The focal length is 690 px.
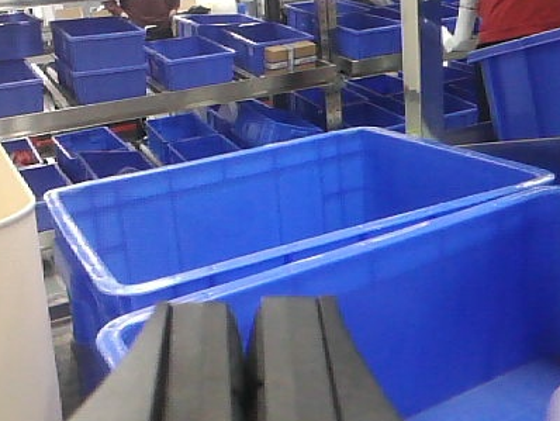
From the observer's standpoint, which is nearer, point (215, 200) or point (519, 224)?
point (519, 224)

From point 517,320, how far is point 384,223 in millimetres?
152

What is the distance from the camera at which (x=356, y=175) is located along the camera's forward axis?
0.90 m

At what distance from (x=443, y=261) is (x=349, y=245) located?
0.09 meters

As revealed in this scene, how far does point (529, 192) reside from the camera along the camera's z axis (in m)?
0.59

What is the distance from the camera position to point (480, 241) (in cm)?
56.9

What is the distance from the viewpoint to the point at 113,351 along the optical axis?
0.39m

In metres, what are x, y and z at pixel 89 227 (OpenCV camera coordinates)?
(-0.210, 0.019, 0.757)

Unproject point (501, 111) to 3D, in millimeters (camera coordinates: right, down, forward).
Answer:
(304, -136, 967)

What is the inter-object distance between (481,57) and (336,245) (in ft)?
1.71

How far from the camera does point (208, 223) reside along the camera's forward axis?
823mm

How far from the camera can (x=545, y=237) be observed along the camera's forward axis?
1.985 feet

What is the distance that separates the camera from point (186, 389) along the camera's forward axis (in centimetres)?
9.3

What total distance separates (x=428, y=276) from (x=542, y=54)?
466mm

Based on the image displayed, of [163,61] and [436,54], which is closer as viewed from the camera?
[436,54]

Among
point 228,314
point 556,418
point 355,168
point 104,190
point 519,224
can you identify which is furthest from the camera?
point 355,168

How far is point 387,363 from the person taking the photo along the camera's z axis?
54.5 cm

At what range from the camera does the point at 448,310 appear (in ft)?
1.86

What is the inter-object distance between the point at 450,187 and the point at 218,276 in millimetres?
354

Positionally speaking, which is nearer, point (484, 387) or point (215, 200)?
point (484, 387)

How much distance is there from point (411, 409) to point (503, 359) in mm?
102

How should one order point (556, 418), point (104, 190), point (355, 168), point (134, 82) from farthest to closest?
point (134, 82) → point (355, 168) → point (104, 190) → point (556, 418)

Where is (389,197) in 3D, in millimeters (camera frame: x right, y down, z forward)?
(136, -16, 868)
